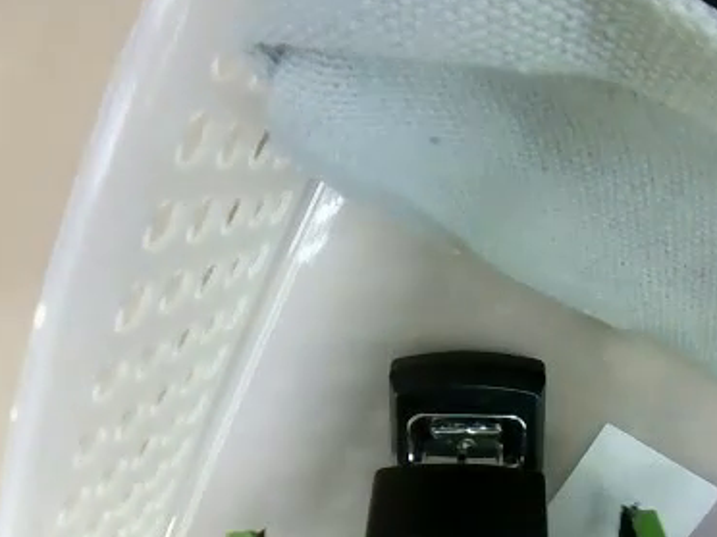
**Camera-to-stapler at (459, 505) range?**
11.8 cm

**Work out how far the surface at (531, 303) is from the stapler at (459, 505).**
5.4 cm

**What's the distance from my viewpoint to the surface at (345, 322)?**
16.1 cm

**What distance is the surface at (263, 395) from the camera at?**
16.7 cm

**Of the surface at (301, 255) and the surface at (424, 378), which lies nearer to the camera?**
the surface at (424, 378)

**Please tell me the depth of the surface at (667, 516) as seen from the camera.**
15.4 cm

